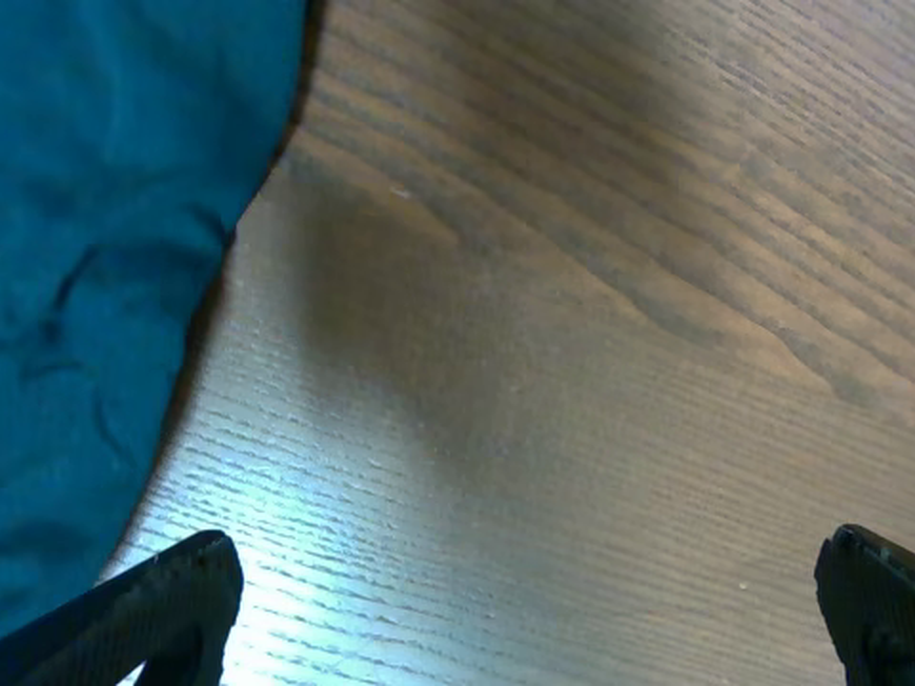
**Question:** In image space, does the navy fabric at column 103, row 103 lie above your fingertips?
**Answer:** Yes.

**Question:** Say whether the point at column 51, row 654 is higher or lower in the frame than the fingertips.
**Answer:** Lower.

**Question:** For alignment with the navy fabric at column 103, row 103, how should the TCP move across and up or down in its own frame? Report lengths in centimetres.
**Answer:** Left 11cm and up 6cm.

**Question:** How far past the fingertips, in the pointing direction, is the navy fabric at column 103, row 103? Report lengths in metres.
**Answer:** Roughly 0.10m.

